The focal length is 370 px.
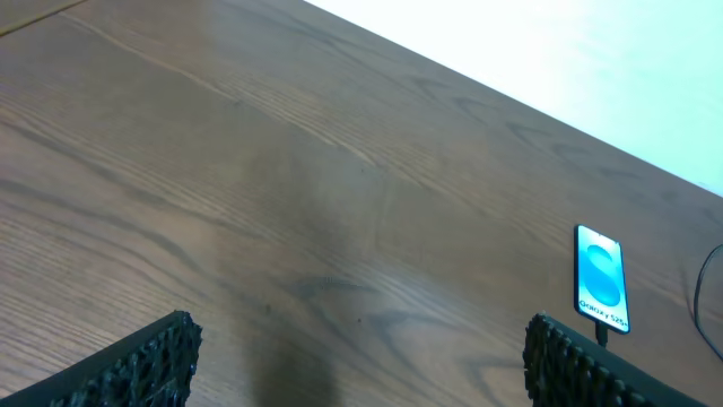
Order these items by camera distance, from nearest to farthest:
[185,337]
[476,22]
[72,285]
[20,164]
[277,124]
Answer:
[185,337], [72,285], [20,164], [277,124], [476,22]

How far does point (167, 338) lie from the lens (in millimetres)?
81

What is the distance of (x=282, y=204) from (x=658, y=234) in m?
0.629

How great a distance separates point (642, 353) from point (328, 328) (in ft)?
1.350

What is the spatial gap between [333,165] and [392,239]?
5.12 inches

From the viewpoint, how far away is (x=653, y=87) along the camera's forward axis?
0.650m

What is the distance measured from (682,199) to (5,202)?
103.3 centimetres

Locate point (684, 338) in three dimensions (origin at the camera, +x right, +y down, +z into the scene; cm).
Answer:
(44.0, 18.7, 50.3)

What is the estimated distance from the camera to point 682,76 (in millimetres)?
625

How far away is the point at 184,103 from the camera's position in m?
0.490

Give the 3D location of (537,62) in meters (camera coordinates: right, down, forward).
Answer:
(0.317, -0.260, 0.674)

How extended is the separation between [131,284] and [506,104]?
679 millimetres

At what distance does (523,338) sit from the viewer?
432mm

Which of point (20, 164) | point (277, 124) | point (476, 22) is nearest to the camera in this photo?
point (20, 164)

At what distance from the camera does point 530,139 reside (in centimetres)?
67.3

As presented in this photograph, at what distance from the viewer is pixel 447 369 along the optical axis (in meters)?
0.386

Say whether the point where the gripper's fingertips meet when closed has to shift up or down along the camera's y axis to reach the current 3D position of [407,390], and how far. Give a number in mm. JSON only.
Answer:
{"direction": "down", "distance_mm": 151}

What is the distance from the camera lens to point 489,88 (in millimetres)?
734

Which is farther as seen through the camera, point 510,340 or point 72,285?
point 510,340

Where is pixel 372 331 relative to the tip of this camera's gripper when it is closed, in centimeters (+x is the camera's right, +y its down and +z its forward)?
(0.8, 10.1, 29.1)

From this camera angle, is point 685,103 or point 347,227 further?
point 685,103

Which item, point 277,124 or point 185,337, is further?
point 277,124

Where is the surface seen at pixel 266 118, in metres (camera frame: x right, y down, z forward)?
(-0.141, -0.120, 0.517)

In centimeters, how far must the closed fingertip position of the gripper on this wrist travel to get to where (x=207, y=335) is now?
29.8

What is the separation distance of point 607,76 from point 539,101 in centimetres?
11.7

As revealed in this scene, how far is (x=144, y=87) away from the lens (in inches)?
19.15

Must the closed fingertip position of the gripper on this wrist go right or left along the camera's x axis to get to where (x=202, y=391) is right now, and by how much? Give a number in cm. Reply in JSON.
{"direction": "left", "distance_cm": 14.0}
